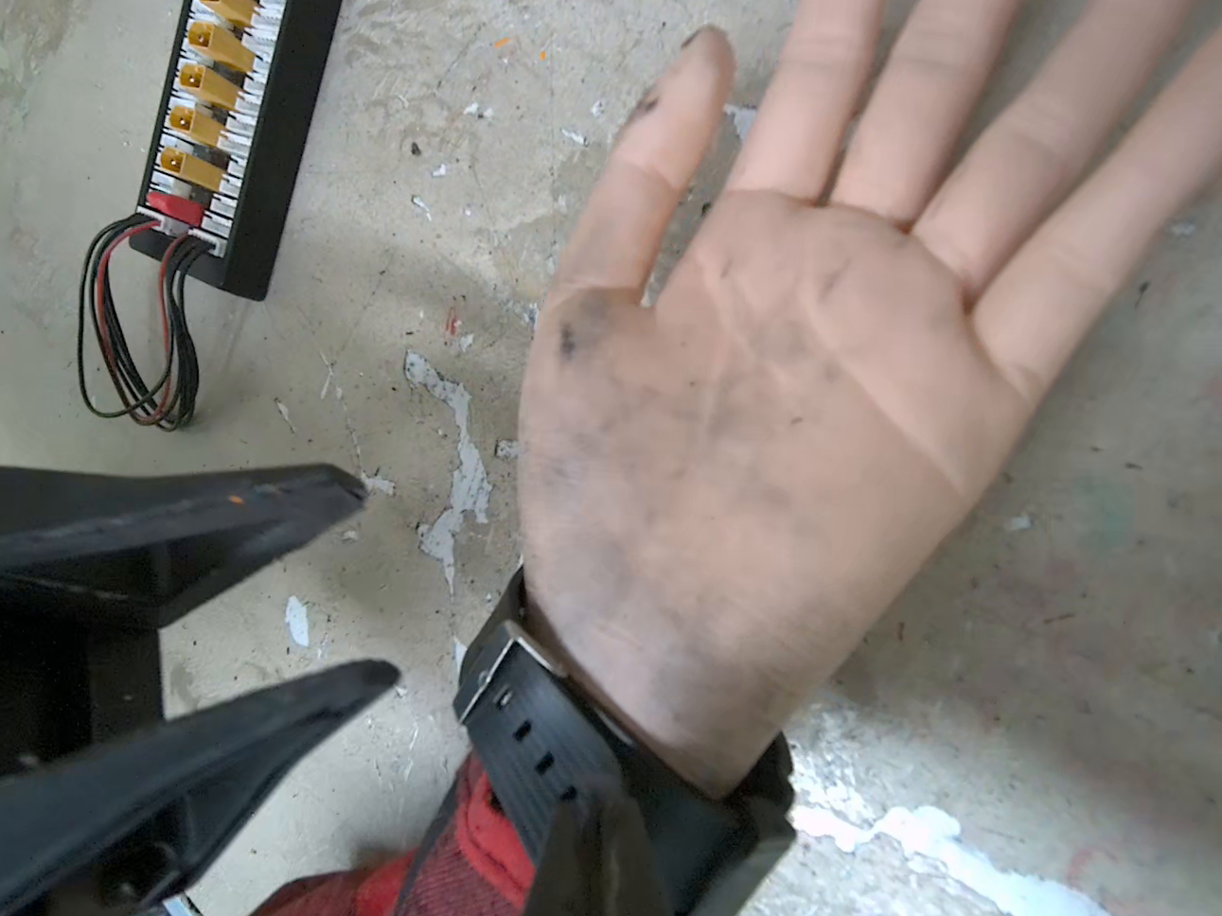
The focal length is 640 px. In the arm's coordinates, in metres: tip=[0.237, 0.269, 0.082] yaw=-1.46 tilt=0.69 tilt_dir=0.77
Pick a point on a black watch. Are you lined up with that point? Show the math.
Black watch: at (536, 727)
Spot straight below the gripper: (631, 798)
Error right in the picture ≈ -0.017 m
Error up in the picture ≈ 0.010 m
Picture right, in the arm's axes = (cos(yaw), sin(yaw)) = (cos(-1.46), sin(-1.46)) = (0.111, -0.994)
Picture up, in the arm's axes = (-sin(yaw), cos(yaw)) = (0.994, 0.111)
Move = error right · picture right + error up · picture up = -0.017 · (0.111, -0.994) + 0.010 · (0.994, 0.111) = (0.008, 0.018) m
New position = tip + move = (0.237, 0.269) + (0.008, 0.018) = (0.245, 0.287) m
Distance to move = √(0.008² + 0.018²) = 0.01970 m
Lined up (within 0.02 m)? 0.01970 < 0.02, so yes
